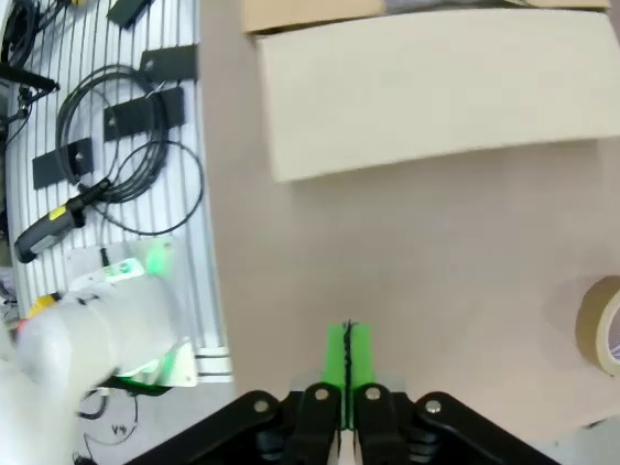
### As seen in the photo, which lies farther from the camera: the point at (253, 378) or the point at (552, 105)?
the point at (253, 378)

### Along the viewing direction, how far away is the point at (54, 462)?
about 258 millimeters

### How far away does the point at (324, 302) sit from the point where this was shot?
about 409 millimeters

